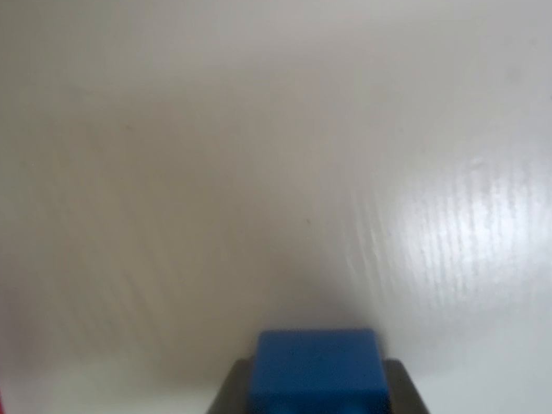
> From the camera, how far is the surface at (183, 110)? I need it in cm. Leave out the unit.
8
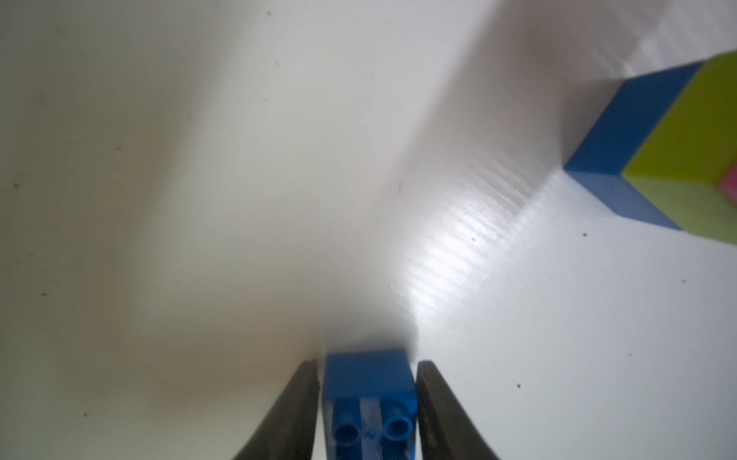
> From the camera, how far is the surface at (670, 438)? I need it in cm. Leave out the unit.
13
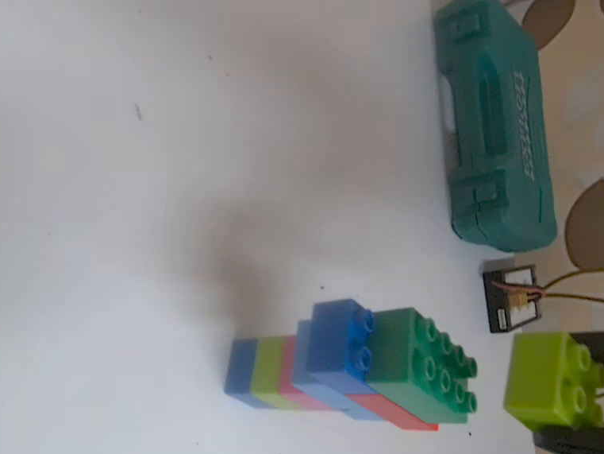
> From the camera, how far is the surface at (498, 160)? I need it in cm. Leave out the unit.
61
